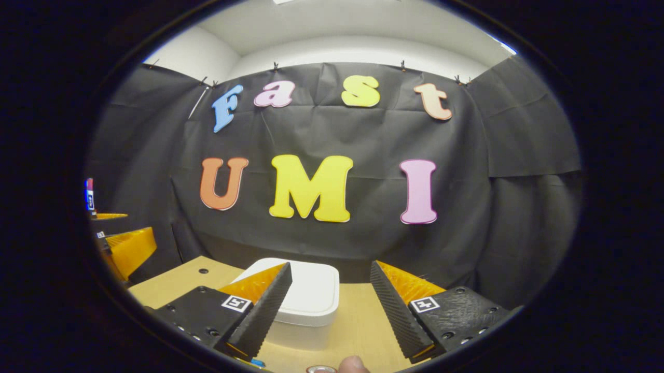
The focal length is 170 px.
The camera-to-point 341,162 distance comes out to 69.1 cm.
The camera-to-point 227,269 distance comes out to 63.5 cm.
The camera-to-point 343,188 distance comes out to 68.0 cm.
